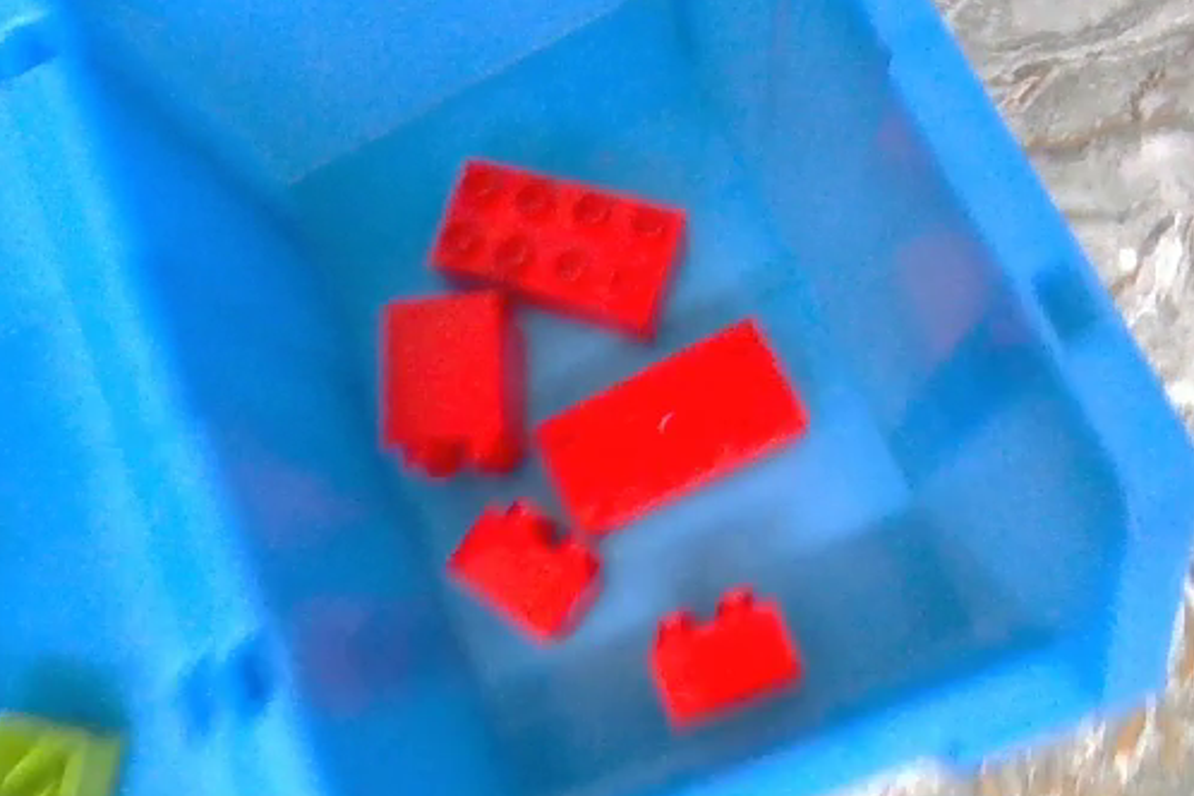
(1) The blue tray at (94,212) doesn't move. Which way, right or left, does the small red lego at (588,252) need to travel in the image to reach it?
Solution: Left.
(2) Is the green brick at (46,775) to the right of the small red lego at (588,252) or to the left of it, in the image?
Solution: Left.
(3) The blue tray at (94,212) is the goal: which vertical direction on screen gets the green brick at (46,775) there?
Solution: Up.
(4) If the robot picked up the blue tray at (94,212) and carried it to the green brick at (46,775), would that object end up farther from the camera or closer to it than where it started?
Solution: Farther.
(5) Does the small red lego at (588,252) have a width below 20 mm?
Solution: No.
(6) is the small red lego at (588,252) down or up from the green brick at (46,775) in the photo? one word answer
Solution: Up.
